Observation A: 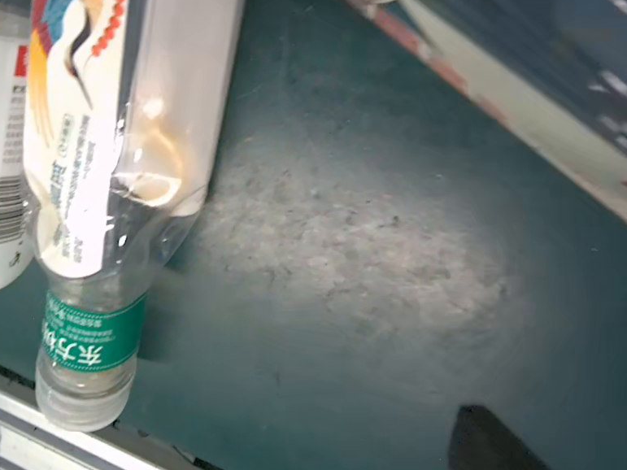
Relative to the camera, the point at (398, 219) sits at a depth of 21.4 cm.
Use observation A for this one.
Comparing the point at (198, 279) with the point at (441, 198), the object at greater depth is the point at (198, 279).
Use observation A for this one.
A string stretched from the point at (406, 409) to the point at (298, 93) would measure 12.5 cm.
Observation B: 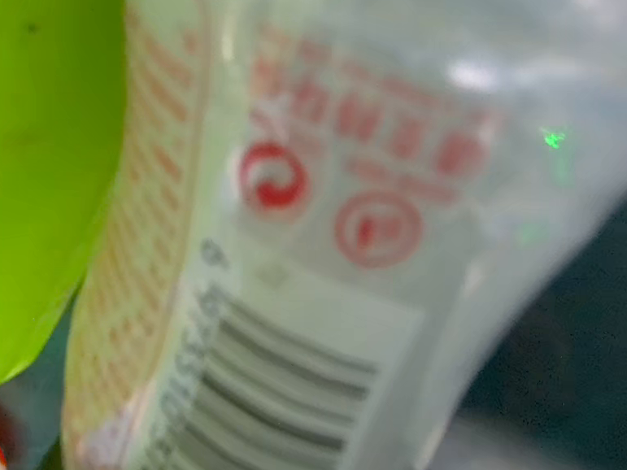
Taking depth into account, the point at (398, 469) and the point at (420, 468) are 0.5 cm apart.
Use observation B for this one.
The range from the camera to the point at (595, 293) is 9.4 cm.
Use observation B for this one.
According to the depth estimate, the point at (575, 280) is 9.5 cm from the camera.
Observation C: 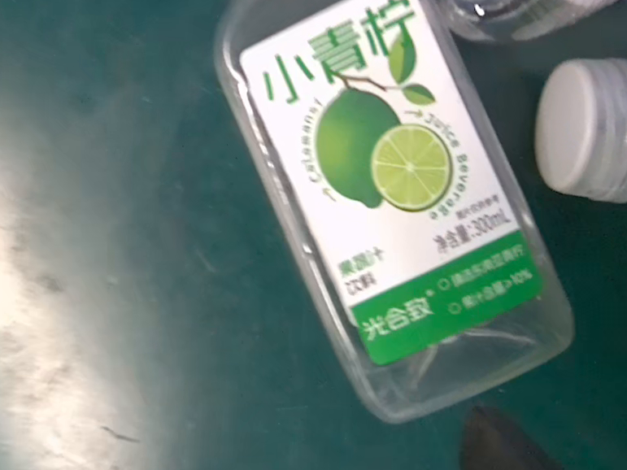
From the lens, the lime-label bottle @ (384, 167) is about 15.9 cm away.
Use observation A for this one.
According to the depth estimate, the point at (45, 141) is 16.2 cm from the camera.
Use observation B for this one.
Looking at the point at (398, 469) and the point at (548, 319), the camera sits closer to the point at (398, 469).
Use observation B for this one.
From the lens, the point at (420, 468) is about 7.4 cm away.
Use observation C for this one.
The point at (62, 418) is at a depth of 20.8 cm.
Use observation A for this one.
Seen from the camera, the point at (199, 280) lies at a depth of 24.1 cm.
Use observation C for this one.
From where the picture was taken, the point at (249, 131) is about 16.0 cm away.
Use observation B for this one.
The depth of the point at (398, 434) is 6.7 cm.
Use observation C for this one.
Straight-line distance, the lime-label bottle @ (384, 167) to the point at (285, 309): 7.2 cm.
